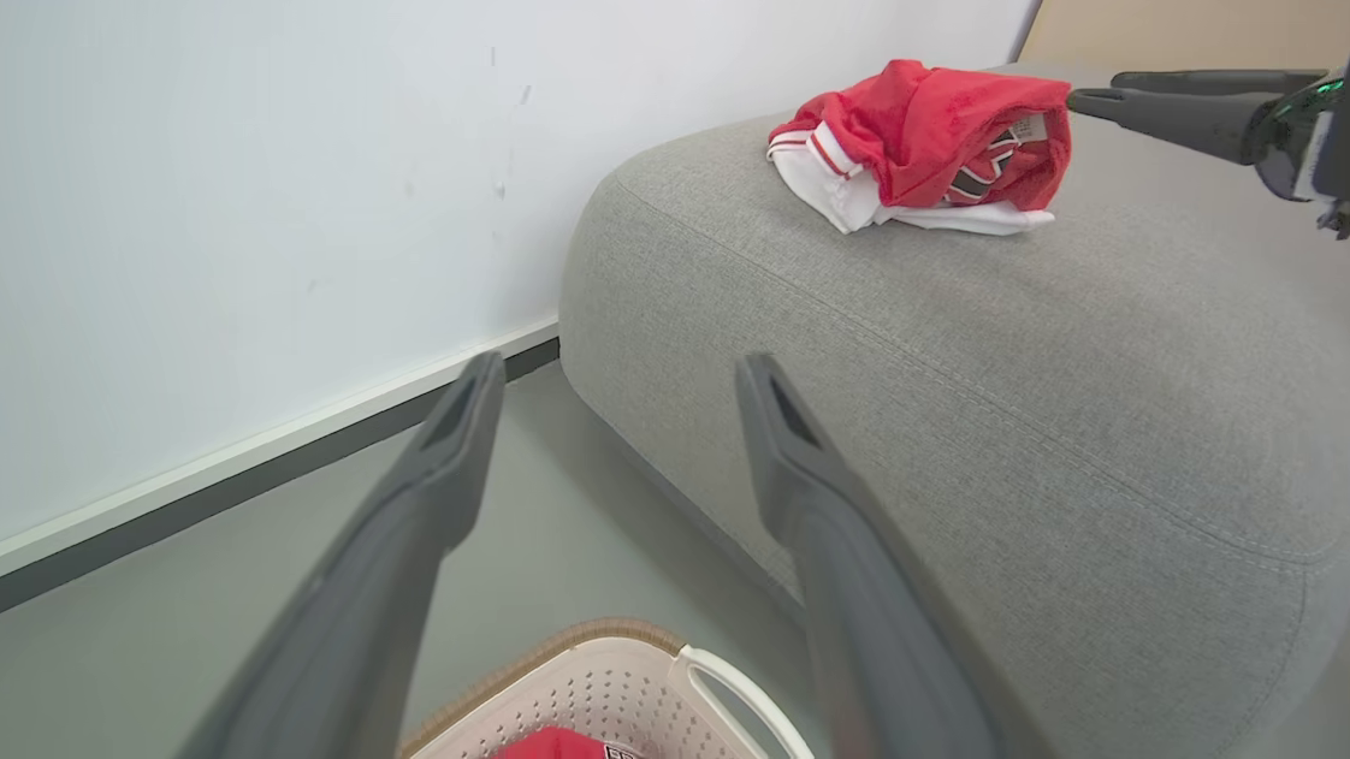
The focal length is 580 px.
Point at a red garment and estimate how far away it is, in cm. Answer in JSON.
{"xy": [921, 123], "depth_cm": 34.3}
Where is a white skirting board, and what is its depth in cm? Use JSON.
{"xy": [92, 520], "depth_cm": 46.6}
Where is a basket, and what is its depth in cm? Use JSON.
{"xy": [605, 682], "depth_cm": 39.4}
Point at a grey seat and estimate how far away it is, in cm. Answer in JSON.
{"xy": [1081, 381], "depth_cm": 31.1}
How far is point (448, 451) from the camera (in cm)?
8.7
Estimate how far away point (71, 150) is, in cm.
35.5
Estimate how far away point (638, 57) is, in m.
0.620
